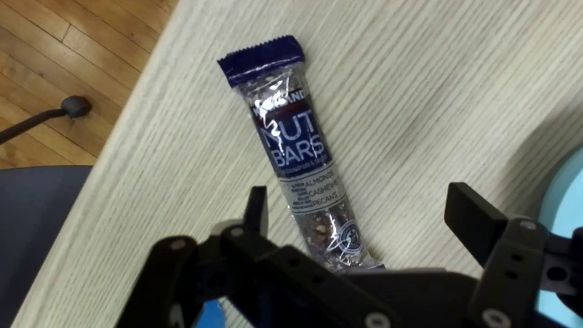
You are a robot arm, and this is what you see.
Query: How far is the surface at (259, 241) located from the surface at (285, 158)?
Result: It comes to 80 millimetres.
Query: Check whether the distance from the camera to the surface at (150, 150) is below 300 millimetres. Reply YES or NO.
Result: YES
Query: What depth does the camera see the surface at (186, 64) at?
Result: That's 205 millimetres.
